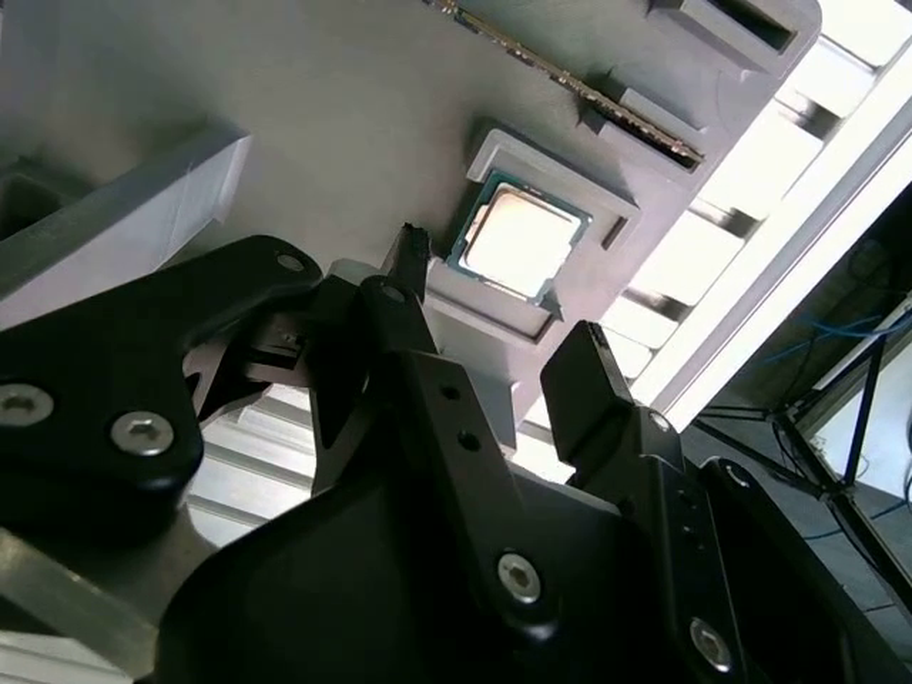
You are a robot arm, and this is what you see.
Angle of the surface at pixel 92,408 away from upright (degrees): 3°
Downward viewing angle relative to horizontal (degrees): 55°
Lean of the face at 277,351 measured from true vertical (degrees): 65°
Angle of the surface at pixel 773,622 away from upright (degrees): 3°
